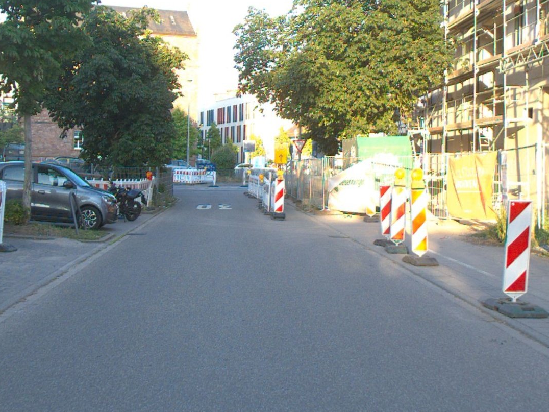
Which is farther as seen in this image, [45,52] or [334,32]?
[334,32]

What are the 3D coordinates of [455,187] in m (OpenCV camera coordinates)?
(5.24, -0.52, 24.13)

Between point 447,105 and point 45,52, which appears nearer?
point 45,52

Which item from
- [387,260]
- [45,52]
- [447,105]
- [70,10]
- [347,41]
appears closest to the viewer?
[387,260]

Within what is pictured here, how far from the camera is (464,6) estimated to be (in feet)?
118

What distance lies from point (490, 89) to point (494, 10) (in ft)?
10.8

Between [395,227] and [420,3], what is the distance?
17.4 metres

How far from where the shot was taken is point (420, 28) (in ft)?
110

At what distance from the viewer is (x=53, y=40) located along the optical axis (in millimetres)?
17545

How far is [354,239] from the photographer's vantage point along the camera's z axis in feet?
65.8

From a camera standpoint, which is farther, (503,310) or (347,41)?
(347,41)

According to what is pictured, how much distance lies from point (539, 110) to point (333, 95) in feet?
24.0

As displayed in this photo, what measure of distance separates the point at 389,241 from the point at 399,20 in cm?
1491

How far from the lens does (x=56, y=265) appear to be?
13.3 m

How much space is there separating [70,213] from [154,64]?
1587 cm

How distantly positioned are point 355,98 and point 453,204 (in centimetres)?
798

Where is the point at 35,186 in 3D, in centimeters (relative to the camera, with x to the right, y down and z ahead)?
(-583, -45, 1994)

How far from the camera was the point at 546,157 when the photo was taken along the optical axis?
1065 inches

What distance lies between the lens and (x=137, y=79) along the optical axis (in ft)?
105

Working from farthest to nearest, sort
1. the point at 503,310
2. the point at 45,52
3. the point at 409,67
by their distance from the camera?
the point at 409,67 → the point at 45,52 → the point at 503,310

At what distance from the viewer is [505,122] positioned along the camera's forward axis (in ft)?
90.3

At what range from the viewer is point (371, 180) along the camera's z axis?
2682 centimetres

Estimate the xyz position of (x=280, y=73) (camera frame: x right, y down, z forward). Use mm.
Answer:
(241, -4852, 31532)
